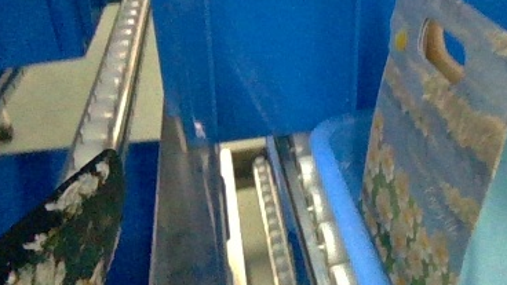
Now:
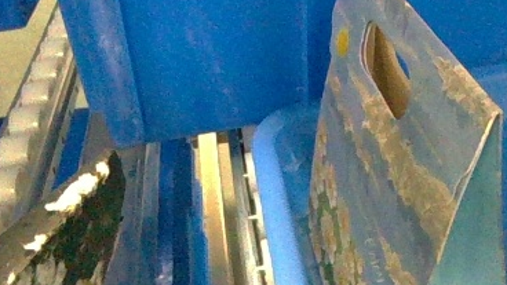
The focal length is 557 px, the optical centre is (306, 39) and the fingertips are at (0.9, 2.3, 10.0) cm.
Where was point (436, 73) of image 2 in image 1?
[486, 42]
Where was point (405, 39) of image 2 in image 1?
[459, 24]
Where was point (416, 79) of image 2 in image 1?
[470, 50]
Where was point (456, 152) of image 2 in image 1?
[505, 90]
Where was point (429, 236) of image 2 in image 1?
[484, 162]
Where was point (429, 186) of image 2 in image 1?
[483, 123]
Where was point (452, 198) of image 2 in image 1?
[503, 125]
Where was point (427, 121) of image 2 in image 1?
[480, 77]
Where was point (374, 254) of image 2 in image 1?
[434, 198]
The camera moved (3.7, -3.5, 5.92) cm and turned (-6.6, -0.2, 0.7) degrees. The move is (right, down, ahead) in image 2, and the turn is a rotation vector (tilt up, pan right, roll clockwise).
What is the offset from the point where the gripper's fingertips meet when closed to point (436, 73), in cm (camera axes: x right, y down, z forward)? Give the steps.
Same point in image 1: (486, 42)
Lens distortion: small
Without the rotation = (486, 42) rotated by (6.6, 0.2, -0.7) degrees = (489, -25)
Shift in y = -25 - 73 = -98 px
Pixels from centre = -25 - 39 = -64 px
Depth = (focal length * move down - pixels from centre * move ahead) / shift = (557 * (-3.5) - (-64) * 5.92) / (-98) = (-1949.5 - (-378.88)) / (-98) = -1570.62 / (-98) = 16.0 cm
Right of the camera = (x - centre x) * depth / focal length = (436 - 306) * 16.0 / 557 = 3.7 cm
Down from the camera = (y - centre y) * depth / focal length = (73 - 39) * 16.0 / 557 = 1.0 cm
From the fingertips = (right, down, depth) - fingertips = (3.7, 1.0, 16.0) - (0.9, 2.3, 10.0) = (2.8, -1.3, 6.0) cm
Between the fingers? no
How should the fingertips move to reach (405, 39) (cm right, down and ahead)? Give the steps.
Same point in image 1: (459, 24)
Lens distortion: small
Without the rotation = (459, 24) rotated by (6.6, 0.2, -0.7) degrees = (462, -43)
Shift in y = -43 - 39 = -82 px
Pixels from centre = -43 - 39 = -82 px
Depth = (focal length * move down - pixels from centre * move ahead) / shift = (557 * (-3.5) - (-82) * 5.92) / (-82) = (-1949.5 - (-485.44)) / (-82) = -1464.06 / (-82) = 17.9 cm
Right of the camera = (x - centre x) * depth / focal length = (405 - 306) * 17.9 / 557 = 3.2 cm
Down from the camera = (y - centre y) * depth / focal length = (39 - 39) * 17.9 / 557 = 0.0 cm
From the fingertips = (right, down, depth) - fingertips = (3.2, 0.0, 17.9) - (0.9, 2.3, 10.0) = (2.3, -2.3, 7.9) cm
Between the fingers? no
